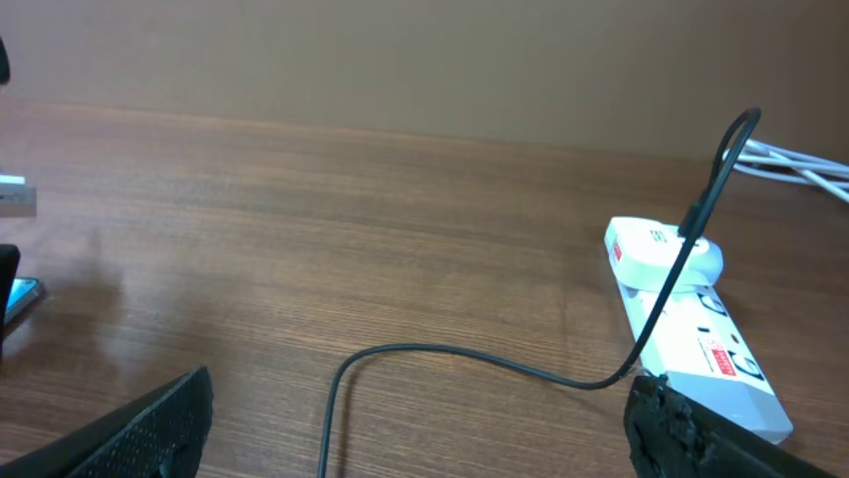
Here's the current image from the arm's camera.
Which way does the phone at pixel (28, 290) slide in the picture if it's pulled away from the white adapter at pixel (644, 243), right or left?
Answer: Left
If this photo were printed mirror-reversed across a two-page spread, which page would the phone at pixel (28, 290) be on, left or right?
Answer: Right
On a centred gripper, which side is a bumper pad against the white adapter at pixel (644, 243) least needed, left or right?
Answer: Left
